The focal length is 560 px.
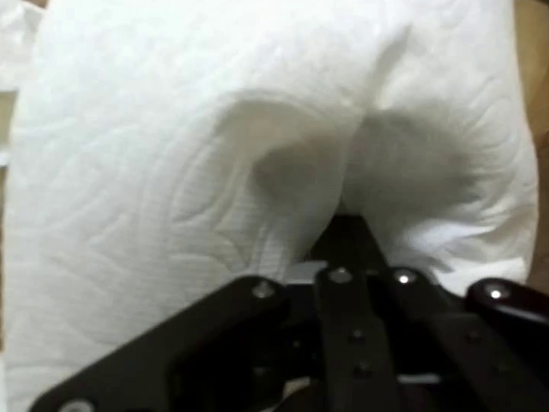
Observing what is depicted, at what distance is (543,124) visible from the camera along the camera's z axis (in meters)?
0.277

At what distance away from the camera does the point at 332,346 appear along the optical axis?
9.6 centimetres

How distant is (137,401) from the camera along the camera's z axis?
0.288ft

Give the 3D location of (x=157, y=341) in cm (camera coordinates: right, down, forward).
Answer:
(-2.2, 2.5, 10.2)

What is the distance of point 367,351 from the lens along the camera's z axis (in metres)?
0.095

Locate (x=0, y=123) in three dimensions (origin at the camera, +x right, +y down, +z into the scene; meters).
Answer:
(-0.075, -0.022, 0.147)

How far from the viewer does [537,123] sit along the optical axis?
0.276 m

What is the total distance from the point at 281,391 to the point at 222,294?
0.026 metres

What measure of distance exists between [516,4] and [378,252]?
0.160m

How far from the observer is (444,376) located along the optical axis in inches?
3.79

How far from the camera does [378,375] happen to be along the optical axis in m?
0.089

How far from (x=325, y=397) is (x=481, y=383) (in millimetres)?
25

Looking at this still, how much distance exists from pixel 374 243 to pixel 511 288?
0.121ft

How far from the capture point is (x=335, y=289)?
12.3 cm

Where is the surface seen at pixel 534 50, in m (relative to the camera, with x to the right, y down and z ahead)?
(0.117, -0.071, 0.259)

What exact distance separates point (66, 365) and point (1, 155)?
6.5 cm

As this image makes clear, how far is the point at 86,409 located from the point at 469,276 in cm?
10.6

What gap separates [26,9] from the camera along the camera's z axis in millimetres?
133

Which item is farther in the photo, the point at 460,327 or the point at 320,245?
the point at 320,245
